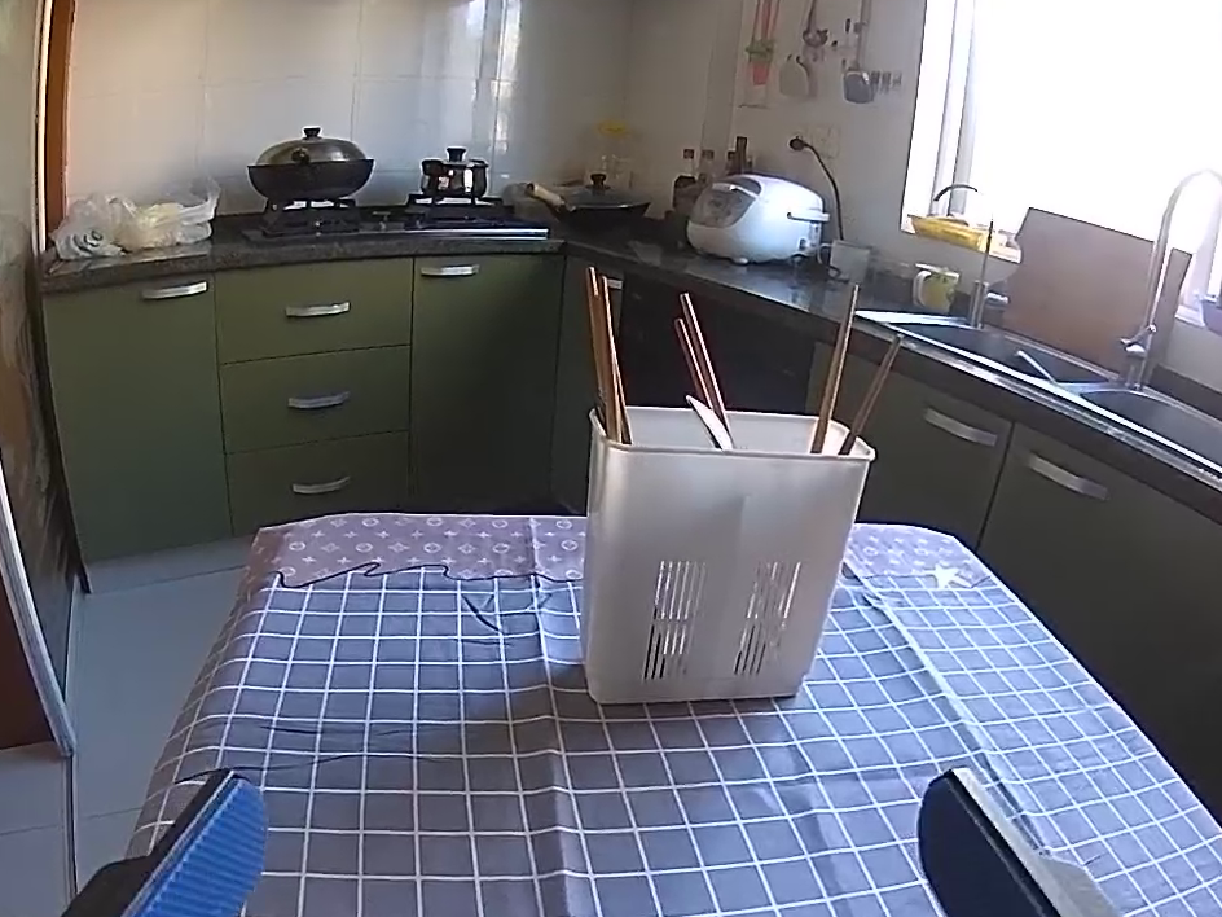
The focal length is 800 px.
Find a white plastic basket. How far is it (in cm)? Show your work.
Location: (715, 556)
Edge pixels: (586, 552), (841, 565)
Size in pixels = √((841 − 586)² + (565 − 552)²) = 255 px
True size ≈ 14.1 cm
Depth = focal length × true size ÷ size in pixels = 800 × 14.1 ÷ 255 = 44.2 cm
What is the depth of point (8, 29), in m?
0.933
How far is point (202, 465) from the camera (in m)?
1.726
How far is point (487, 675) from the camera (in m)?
0.469
